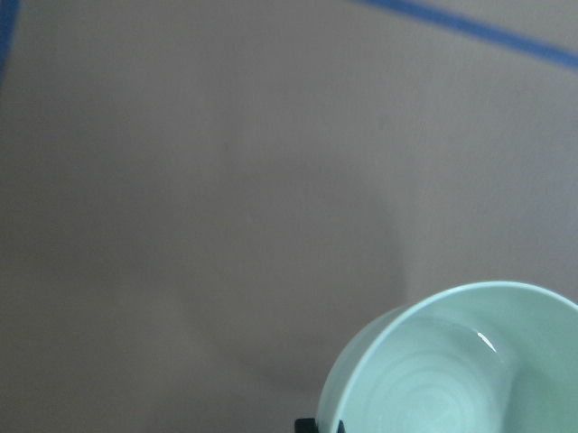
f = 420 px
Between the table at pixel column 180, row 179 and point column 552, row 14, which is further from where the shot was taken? It would be point column 552, row 14.
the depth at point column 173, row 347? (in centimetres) I'd estimate 21.2 cm.
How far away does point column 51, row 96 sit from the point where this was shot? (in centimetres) The camera is 20.5 cm from point column 51, row 96.
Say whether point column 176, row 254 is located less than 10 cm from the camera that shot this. Nope.
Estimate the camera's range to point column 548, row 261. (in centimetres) Roughly 24.2 cm.
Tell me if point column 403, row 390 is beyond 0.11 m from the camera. Yep.
